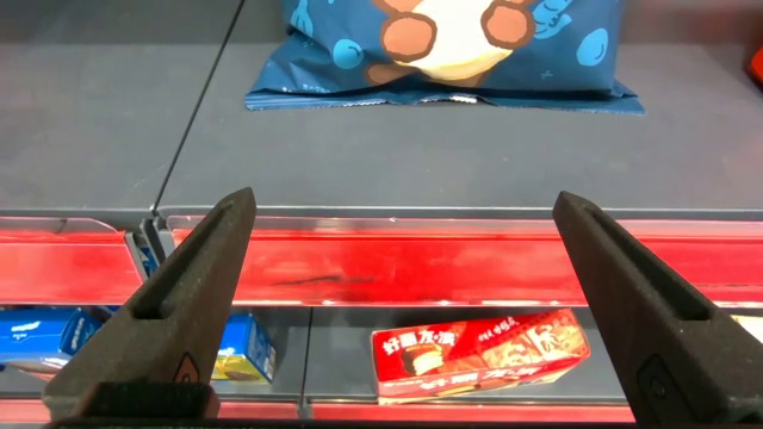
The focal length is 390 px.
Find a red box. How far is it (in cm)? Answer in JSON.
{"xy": [478, 350], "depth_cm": 43.3}
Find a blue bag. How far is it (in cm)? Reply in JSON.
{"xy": [447, 48], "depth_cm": 17.8}
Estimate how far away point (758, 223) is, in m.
0.17
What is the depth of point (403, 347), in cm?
43.6
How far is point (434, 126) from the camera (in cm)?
20.4
